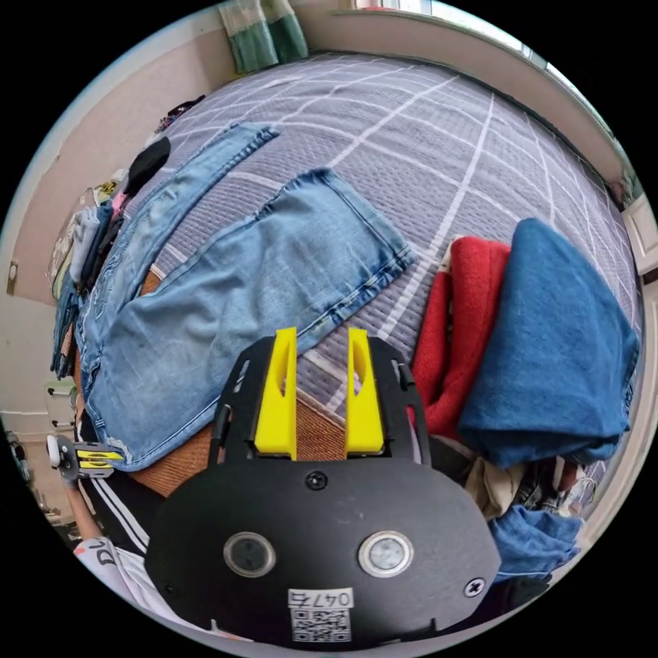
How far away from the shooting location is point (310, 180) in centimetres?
23.7

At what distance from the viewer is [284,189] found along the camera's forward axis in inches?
9.11

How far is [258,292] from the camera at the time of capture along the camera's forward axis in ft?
0.72

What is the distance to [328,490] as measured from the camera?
42 mm

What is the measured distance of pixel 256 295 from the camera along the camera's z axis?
0.716 feet

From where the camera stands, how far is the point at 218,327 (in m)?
0.22

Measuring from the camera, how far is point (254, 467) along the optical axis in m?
0.05
